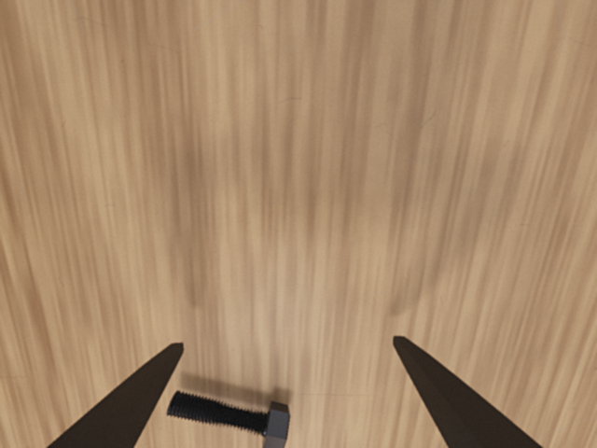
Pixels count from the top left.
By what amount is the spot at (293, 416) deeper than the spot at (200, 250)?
roughly 2.1 cm
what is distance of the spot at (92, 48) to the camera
roughly 10.0 cm
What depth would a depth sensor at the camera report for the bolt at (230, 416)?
roughly 12.6 cm
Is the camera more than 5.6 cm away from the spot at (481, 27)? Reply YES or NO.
YES
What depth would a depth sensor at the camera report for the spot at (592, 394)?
roughly 13.3 cm
